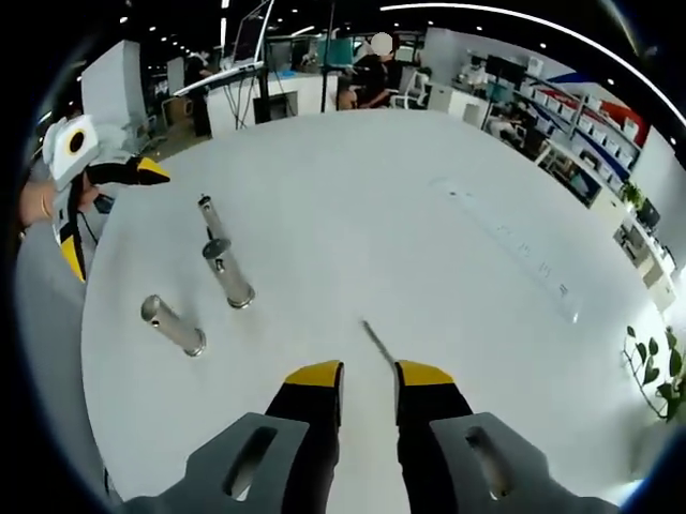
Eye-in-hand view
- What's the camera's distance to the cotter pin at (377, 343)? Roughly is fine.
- 0.17 m.
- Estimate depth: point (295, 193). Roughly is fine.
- It's roughly 0.28 m from the lens.
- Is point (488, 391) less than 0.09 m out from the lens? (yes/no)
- no
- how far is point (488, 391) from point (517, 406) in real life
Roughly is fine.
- It's about 0.04 m.
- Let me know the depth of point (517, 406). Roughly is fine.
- Its depth is about 0.13 m.
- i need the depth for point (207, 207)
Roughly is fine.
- Approximately 0.16 m.
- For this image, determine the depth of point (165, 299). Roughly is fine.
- The depth is 0.16 m.
